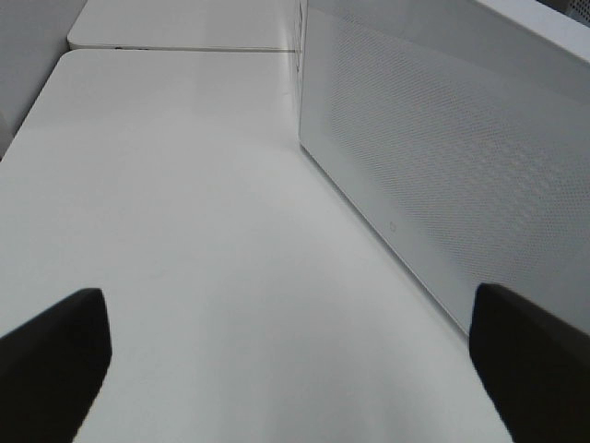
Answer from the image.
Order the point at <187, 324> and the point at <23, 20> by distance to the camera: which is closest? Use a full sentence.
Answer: Of the point at <187, 324> and the point at <23, 20>, the shallower in depth is the point at <187, 324>.
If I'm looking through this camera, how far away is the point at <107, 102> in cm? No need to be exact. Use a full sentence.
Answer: The point at <107, 102> appears at a camera distance of 59 centimeters.
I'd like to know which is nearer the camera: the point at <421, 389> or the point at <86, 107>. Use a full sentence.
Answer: In this photo, of the point at <421, 389> and the point at <86, 107>, the one closer to the camera is the point at <421, 389>.
